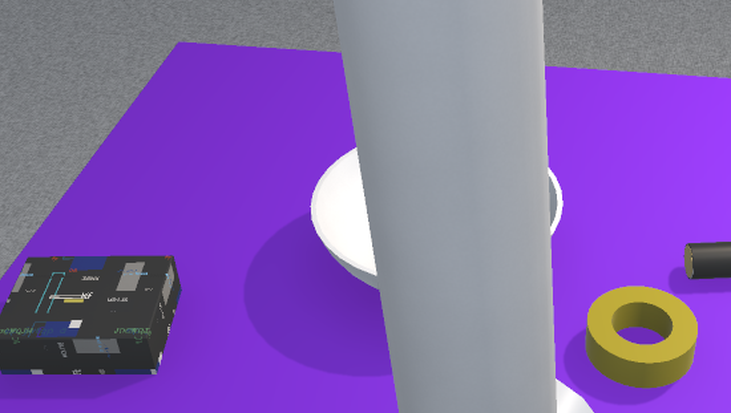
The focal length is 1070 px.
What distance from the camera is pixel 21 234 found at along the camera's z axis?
1.688 m

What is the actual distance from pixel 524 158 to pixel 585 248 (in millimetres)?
415

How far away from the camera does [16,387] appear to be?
58.8 centimetres

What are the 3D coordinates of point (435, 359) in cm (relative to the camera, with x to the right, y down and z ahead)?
(1.8, 3.9, 27.3)

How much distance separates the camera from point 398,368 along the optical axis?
28.9 centimetres

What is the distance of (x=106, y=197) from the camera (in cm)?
71.9

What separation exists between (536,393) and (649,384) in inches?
11.30

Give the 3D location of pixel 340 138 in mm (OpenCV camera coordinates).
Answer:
(-17, -48, 753)

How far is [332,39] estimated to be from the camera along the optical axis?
2.107m

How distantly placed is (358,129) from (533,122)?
0.040 m

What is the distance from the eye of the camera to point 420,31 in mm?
216

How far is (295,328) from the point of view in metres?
0.608

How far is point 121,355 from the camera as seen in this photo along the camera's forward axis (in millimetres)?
579

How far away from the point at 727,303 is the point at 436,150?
41.7cm

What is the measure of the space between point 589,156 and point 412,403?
0.456m

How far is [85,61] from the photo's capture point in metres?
2.103

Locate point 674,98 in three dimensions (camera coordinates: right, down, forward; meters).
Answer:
(0.223, -0.078, 0.764)
